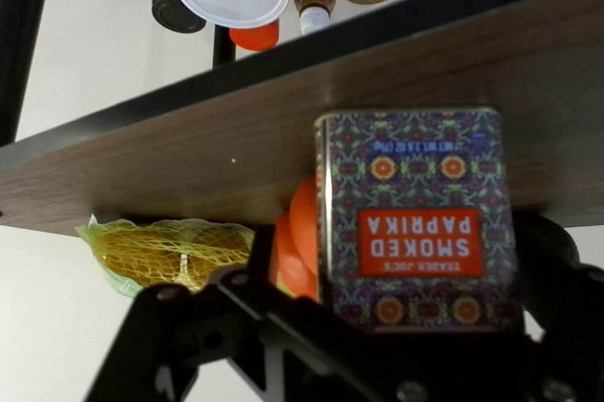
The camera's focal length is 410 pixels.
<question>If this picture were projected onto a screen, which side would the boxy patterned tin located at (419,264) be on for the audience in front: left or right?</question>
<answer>Right.</answer>
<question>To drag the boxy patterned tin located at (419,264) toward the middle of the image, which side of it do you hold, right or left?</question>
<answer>Left.</answer>
